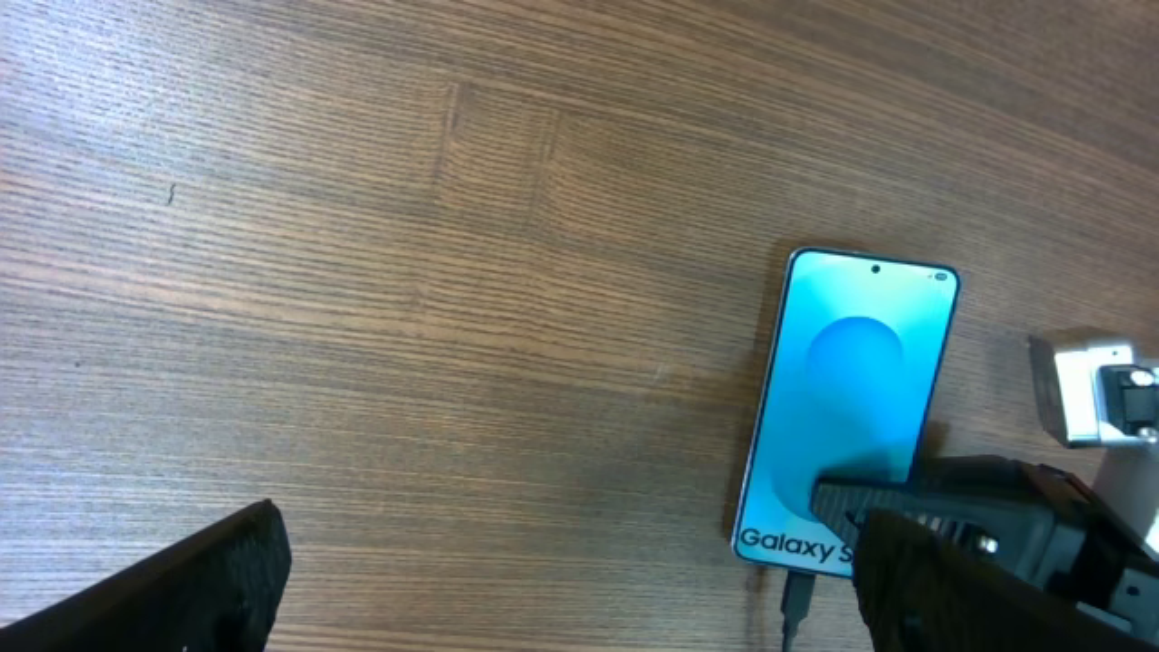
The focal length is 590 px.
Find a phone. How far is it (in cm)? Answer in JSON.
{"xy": [866, 305], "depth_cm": 23.3}
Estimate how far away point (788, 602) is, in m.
0.278
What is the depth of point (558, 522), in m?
0.254
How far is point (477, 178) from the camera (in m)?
0.214
